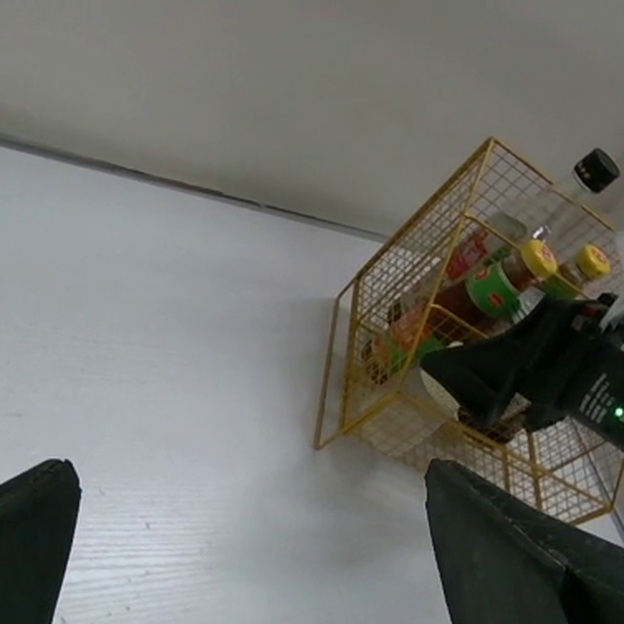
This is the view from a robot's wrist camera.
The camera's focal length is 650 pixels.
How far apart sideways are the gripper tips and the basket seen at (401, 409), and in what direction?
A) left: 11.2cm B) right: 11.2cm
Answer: B) right: 11.2cm
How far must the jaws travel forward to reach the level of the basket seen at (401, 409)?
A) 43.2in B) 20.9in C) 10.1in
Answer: C) 10.1in
